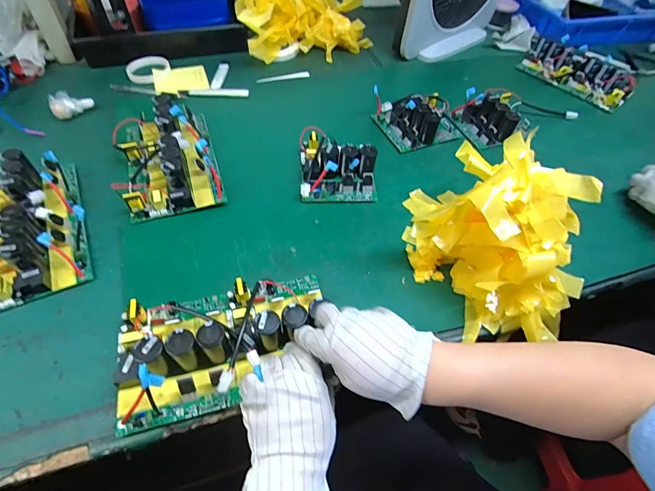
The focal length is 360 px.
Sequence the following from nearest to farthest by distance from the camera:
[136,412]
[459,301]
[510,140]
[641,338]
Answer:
[136,412], [510,140], [459,301], [641,338]

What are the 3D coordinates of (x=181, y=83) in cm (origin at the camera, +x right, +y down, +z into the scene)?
(-31.3, -34.7, 76.5)

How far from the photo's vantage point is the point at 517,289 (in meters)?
0.45

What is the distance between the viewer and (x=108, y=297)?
0.46 meters

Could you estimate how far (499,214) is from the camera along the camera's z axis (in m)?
0.40

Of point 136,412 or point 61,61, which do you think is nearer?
point 136,412

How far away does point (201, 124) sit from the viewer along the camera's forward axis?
2.196ft

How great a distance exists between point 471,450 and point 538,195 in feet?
2.94

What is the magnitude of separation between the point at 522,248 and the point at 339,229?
0.25 m

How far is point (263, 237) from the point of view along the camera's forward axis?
52.8 cm

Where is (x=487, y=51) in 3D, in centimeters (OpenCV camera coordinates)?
(43.1, -52.4, 96.8)

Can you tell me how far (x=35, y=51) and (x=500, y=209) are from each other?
37.25 inches

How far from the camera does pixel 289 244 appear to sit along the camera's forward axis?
52.2 cm

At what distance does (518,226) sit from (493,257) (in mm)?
68

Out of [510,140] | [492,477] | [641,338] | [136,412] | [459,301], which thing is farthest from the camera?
[492,477]

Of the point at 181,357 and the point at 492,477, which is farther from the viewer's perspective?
the point at 492,477

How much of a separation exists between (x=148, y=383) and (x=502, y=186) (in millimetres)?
423

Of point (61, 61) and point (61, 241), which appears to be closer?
point (61, 241)

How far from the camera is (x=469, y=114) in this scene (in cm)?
74.2

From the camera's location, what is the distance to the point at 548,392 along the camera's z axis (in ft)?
0.99

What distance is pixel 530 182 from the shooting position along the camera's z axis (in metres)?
0.39

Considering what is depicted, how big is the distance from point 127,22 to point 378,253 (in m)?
0.75

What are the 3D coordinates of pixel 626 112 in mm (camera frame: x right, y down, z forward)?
(697, -310, 834)
